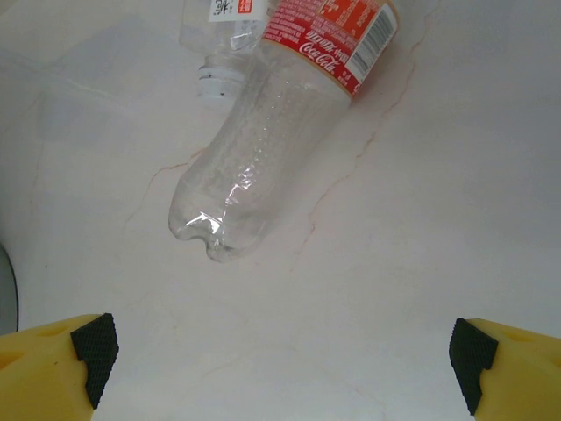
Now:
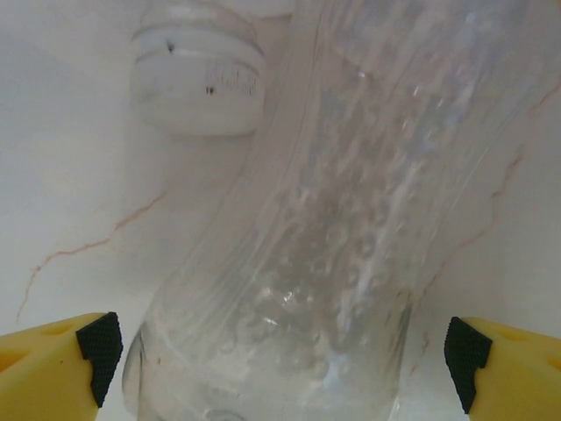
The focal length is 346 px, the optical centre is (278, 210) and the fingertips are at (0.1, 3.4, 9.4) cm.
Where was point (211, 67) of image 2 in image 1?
[224, 84]
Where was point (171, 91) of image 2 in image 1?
[207, 94]
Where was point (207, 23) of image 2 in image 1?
[224, 65]
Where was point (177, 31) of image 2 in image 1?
[213, 68]
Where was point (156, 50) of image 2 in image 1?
[204, 76]
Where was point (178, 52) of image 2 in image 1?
[212, 77]
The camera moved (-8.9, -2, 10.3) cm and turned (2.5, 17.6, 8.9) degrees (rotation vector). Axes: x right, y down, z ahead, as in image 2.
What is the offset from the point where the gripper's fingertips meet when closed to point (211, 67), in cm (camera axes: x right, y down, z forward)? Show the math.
Same point in image 1: (224, 84)
Lens distortion: small
Without the rotation = (224, 84) rotated by (-2.5, -17.6, -8.9) degrees = (87, 107)
Parallax in x = 87 - 211 = -124 px
Pixels from centre = 87 - 278 = -191 px
Depth = (focal length · move right - pixels from centre · move ahead) / parallax = (346 · (-8.9) - (-191) · 10.3) / (-124) = (-3079.4 - (-1967.3)) / (-124) = -1112.1 / (-124) = 9.0 cm
Right of the camera = (x - centre x) · depth / focal length = (211 - 278) · 9.0 / 346 = -1.7 cm
Down from the camera = (y - centre y) · depth / focal length = (67 - 210) · 9.0 / 346 = -3.7 cm
From the fingertips = (right, down, depth) - fingertips = (-1.7, -3.7, 9.0) - (0.1, 3.4, 9.4) = (-1.8, -7.1, -0.4) cm
Between the fingers? no
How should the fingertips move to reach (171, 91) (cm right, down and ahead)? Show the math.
Same point in image 1: (207, 94)
Lens distortion: small
Without the rotation = (207, 94) rotated by (-2.5, -17.6, -8.9) degrees = (68, 119)
Parallax in x = 68 - 171 = -103 px
Pixels from centre = 68 - 278 = -210 px
Depth = (focal length · move right - pixels from centre · move ahead) / parallax = (346 · (-8.9) - (-210) · 10.3) / (-103) = (-3079.4 - (-2163)) / (-103) = -916.4 / (-103) = 8.9 cm
Right of the camera = (x - centre x) · depth / focal length = (171 - 278) · 8.9 / 346 = -2.8 cm
Down from the camera = (y - centre y) · depth / focal length = (91 - 210) · 8.9 / 346 = -3.1 cm
From the fingertips = (right, down, depth) - fingertips = (-2.8, -3.1, 8.9) - (0.1, 3.4, 9.4) = (-2.9, -6.5, -0.5) cm
Between the fingers? no
